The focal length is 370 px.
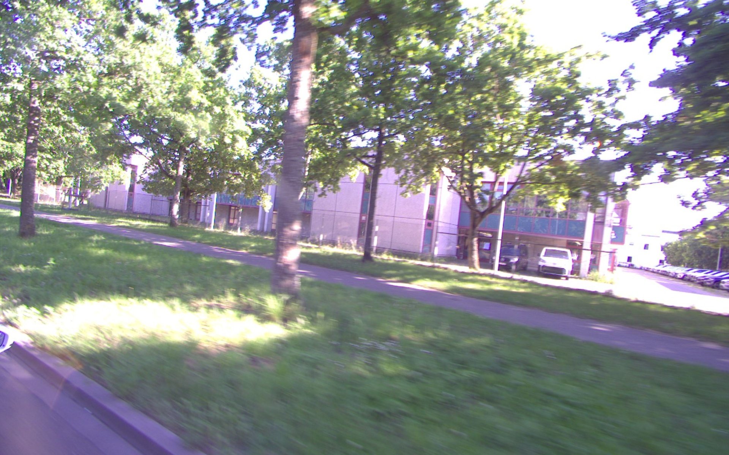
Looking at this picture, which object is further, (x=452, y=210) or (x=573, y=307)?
(x=452, y=210)

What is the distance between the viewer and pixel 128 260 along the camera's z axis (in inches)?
349

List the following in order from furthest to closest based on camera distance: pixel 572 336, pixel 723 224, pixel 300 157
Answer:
pixel 723 224 → pixel 572 336 → pixel 300 157

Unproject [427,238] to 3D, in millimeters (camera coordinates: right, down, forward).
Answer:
(4557, 58, 27953)

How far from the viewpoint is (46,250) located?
8.65m

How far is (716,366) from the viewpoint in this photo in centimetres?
555

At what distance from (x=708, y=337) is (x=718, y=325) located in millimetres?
2276

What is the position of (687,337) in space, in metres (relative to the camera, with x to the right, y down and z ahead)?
(6.15, 1.84, 7.18)

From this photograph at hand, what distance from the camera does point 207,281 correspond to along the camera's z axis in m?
6.92

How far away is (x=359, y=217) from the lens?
3055cm

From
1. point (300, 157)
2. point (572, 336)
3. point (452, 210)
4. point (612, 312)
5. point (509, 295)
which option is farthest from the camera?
point (452, 210)

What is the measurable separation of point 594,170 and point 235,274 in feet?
31.0

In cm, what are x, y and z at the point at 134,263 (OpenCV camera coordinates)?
(-519, 55, 838)

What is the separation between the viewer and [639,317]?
861 centimetres

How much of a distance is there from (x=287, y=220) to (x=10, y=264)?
5.72m

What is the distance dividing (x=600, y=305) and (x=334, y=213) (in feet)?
77.9

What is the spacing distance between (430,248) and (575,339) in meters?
22.1

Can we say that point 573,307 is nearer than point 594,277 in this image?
Yes

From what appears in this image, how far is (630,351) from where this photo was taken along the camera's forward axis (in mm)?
5550

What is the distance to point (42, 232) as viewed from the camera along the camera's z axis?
11.9 metres

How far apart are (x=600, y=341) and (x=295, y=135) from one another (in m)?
5.89

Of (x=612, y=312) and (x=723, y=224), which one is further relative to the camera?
(x=723, y=224)

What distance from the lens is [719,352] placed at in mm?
6420
